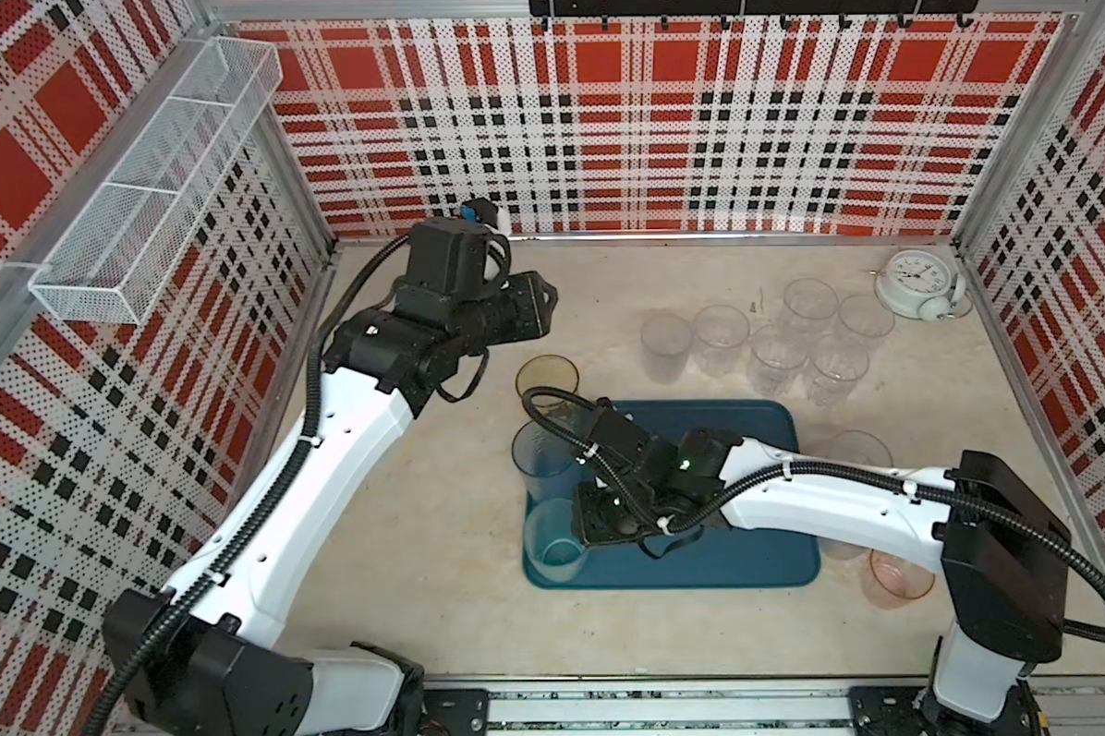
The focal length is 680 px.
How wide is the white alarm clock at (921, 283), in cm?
13.9
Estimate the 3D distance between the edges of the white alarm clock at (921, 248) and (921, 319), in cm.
13.0
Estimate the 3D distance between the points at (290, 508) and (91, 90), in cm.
58.9
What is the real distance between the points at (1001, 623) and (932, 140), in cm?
86.6
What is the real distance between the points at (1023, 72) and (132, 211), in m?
1.203
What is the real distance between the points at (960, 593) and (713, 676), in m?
0.426
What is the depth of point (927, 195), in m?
1.206
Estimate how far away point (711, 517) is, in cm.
57.0
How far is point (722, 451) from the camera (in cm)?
58.8
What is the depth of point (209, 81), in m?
0.921
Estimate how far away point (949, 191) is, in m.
1.199
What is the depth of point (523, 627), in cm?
81.9
